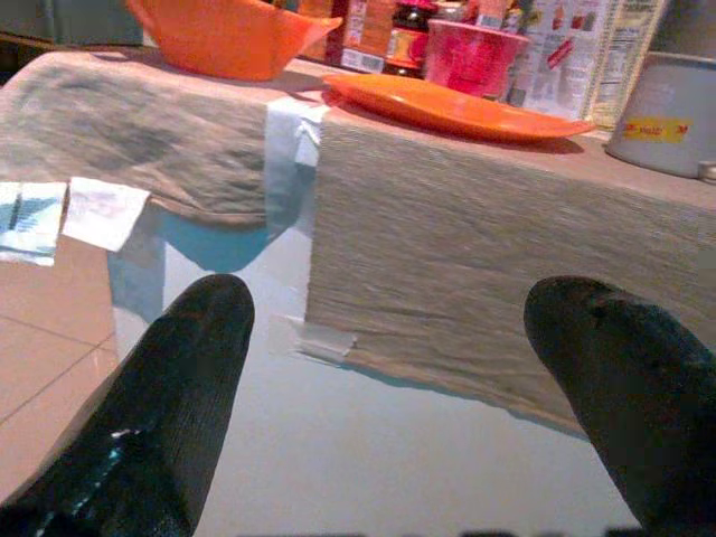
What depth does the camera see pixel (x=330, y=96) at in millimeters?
about 358mm
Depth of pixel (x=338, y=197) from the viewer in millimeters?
about 315mm
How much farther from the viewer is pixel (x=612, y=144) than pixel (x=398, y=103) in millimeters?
about 78mm
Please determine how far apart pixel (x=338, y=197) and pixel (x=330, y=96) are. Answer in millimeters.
about 97mm
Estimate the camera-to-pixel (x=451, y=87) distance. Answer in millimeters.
about 534mm
